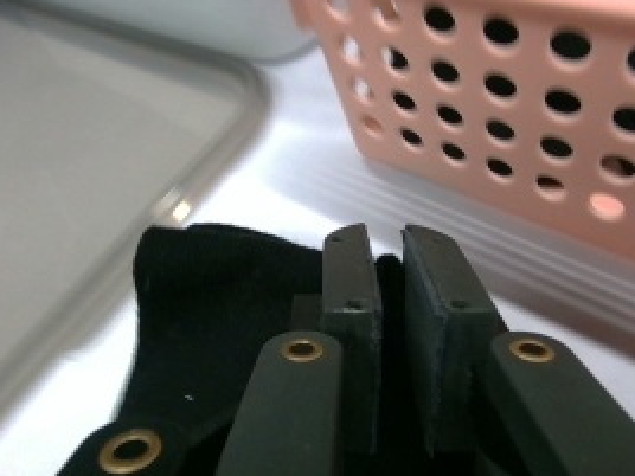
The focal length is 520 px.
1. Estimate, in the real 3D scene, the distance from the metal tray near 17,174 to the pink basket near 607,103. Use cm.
Approximately 24.0 cm.
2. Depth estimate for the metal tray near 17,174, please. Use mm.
The depth is 241 mm.
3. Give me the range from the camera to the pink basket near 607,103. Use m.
Its depth is about 0.105 m.
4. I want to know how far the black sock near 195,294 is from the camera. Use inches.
Roughly 6.2 in from the viewpoint.
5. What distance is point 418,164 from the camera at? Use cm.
It's roughly 17.1 cm from the lens.
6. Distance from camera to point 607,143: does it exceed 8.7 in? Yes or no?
no
